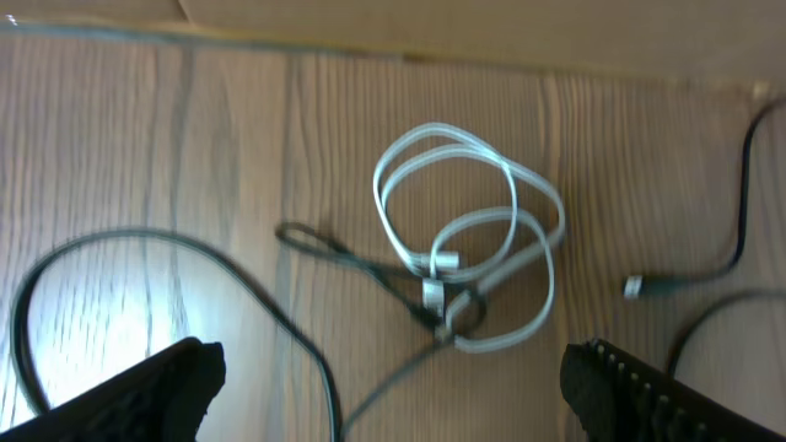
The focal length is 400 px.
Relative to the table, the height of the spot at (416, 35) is 2.3 centimeters.
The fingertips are 17.1 centimeters off the table.
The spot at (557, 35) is 4.3 centimeters above the table.
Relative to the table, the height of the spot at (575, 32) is 4.8 centimeters.
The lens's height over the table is 26.9 centimeters.
